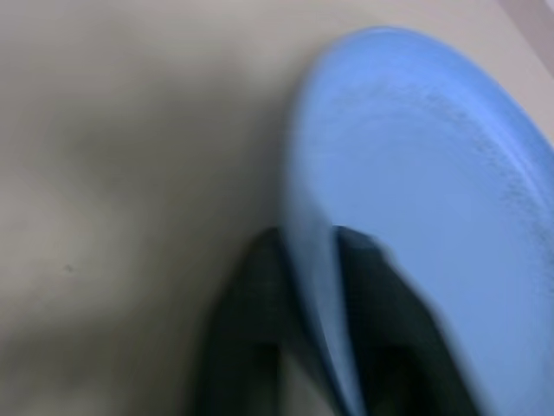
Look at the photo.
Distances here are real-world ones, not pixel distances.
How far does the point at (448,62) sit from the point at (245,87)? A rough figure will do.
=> 0.12 m.
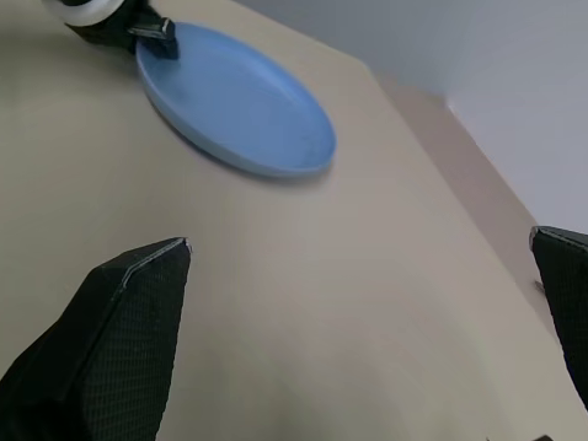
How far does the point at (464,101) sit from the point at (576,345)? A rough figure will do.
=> 0.80 m.
